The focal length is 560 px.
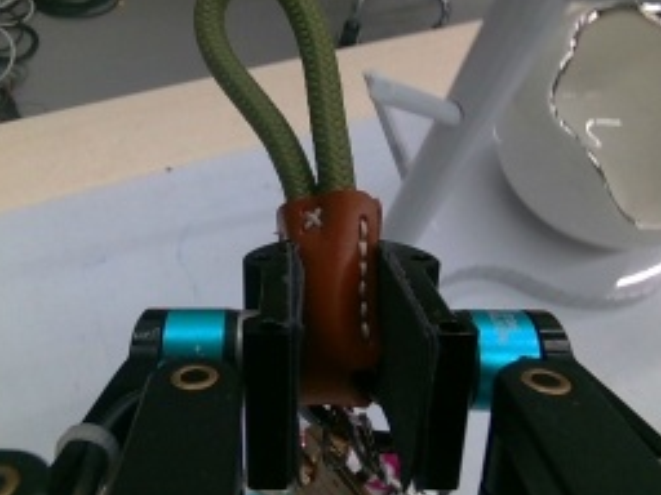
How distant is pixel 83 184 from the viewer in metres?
0.334

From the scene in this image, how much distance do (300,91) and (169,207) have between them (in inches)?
5.55

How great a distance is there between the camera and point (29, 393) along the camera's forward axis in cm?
25.2

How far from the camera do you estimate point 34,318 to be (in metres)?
0.269

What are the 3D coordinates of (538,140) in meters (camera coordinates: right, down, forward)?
(0.103, -0.053, 0.291)

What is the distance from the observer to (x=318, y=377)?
0.098 metres

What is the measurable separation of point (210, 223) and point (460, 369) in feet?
0.837

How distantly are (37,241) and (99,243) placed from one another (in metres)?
0.033

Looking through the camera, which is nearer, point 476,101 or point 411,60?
point 476,101

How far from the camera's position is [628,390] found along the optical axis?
319mm

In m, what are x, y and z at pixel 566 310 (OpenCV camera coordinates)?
(0.135, 0.037, 0.335)

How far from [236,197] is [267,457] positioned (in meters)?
0.261

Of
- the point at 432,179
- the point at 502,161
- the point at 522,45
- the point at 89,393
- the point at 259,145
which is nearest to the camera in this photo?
the point at 522,45

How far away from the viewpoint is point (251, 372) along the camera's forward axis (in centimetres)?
7.6

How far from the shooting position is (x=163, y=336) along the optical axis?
8.1 centimetres

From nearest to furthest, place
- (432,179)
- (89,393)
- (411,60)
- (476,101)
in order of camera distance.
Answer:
(476,101) < (432,179) < (89,393) < (411,60)

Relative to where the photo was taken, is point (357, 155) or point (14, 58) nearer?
point (357, 155)

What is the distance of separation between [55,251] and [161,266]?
0.187ft

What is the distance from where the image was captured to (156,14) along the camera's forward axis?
1.304 metres

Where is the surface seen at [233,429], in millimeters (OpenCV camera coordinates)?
(-11, 20, 61)

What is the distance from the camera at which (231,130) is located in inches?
14.76

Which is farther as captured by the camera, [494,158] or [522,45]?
[494,158]

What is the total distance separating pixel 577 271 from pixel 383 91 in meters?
0.222
